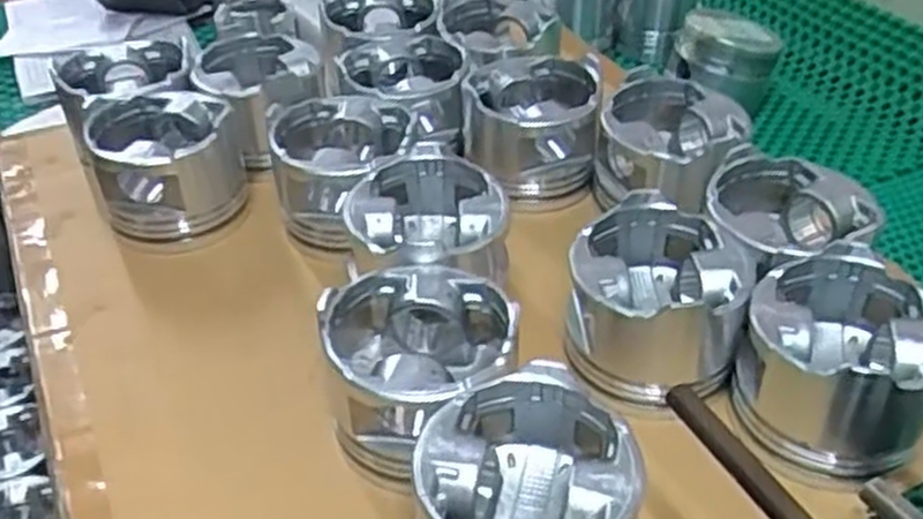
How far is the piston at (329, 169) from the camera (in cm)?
63.6
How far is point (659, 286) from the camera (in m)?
0.49
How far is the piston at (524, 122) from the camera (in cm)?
67.5
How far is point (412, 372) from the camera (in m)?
0.45
